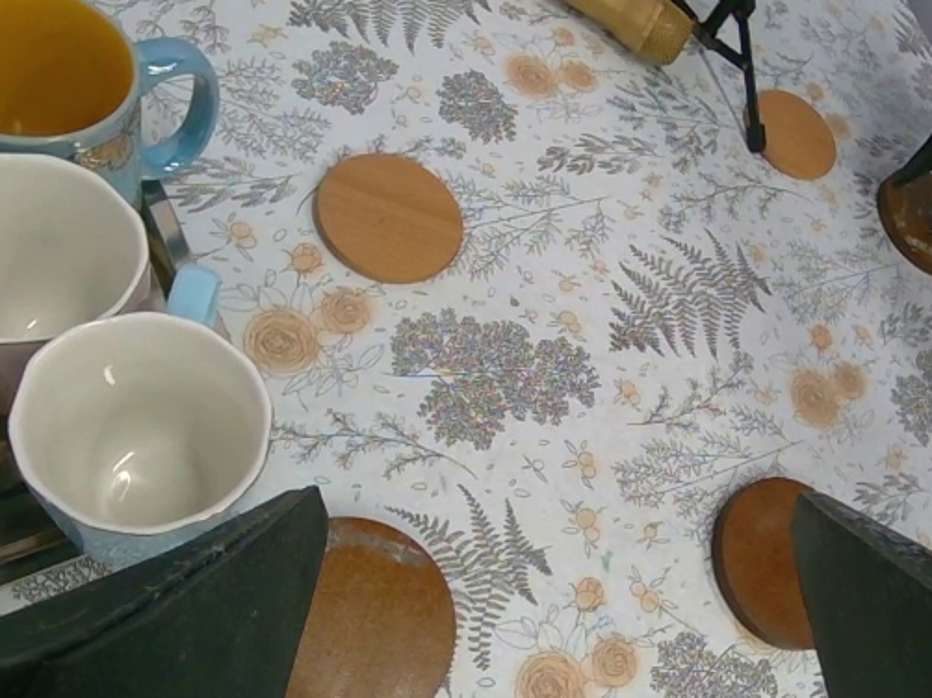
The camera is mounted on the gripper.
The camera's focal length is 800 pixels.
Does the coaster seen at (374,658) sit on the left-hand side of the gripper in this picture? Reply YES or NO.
YES
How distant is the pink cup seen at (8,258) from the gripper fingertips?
The separation between the fingertips and the pink cup seen at (8,258) measures 12.0 inches.
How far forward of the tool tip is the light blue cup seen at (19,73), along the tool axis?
The forward distance from the fingertips along the gripper's axis to the light blue cup seen at (19,73) is 10.2 inches.
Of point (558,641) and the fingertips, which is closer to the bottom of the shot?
Point (558,641) is closer to the bottom edge than the fingertips.
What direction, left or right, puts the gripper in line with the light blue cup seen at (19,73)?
To grasp the light blue cup seen at (19,73), the jaws have to slide left.
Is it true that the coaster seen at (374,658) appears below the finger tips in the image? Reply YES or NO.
YES.
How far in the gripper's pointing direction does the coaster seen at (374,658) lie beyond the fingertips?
The gripper's remaining advance to be level with the coaster seen at (374,658) is 2.9 inches.
